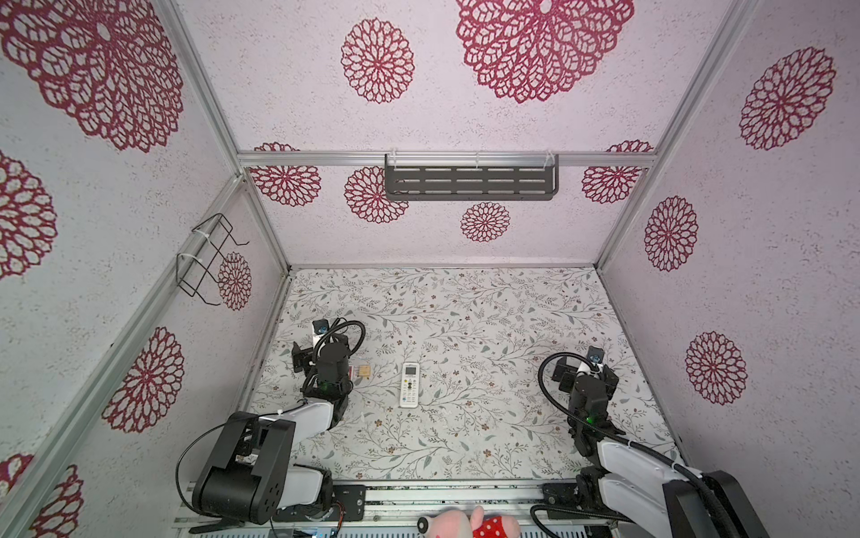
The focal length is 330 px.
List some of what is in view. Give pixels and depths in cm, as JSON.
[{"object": "pink plush toy", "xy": [449, 523], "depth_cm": 66.8}]
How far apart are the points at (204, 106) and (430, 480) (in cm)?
106.0
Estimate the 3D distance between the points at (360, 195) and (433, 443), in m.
0.76
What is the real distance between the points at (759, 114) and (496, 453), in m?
0.93
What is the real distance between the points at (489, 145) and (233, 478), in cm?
93.6
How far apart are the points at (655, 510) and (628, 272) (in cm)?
82.2
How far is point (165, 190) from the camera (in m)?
0.71
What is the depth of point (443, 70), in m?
0.79
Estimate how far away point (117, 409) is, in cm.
60.3
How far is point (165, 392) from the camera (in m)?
0.71
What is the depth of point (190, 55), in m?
0.75
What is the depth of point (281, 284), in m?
1.25
